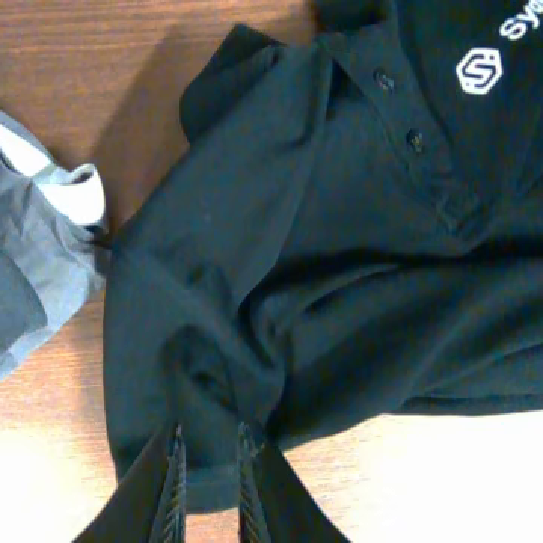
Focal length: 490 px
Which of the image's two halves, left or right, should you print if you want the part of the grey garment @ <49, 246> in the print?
Left
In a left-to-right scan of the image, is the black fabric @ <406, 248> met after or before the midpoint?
After
